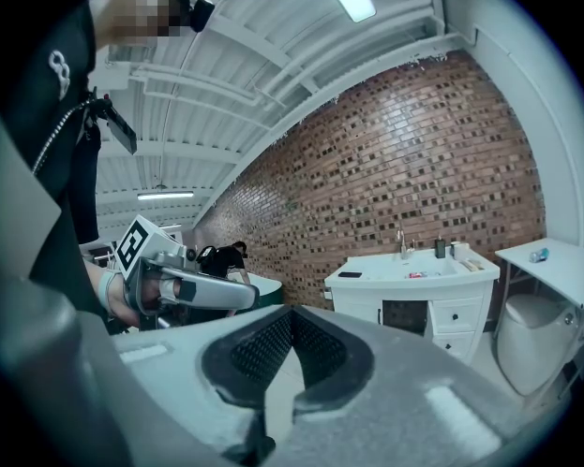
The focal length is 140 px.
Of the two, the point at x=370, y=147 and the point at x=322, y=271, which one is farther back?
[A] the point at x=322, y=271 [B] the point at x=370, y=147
[A]
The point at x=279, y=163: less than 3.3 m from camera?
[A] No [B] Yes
[B]
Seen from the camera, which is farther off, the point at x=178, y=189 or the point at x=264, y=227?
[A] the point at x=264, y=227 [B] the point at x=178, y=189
[B]
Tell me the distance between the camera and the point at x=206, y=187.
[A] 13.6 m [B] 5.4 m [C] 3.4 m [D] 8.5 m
[C]
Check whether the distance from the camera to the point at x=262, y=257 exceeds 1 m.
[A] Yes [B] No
[A]
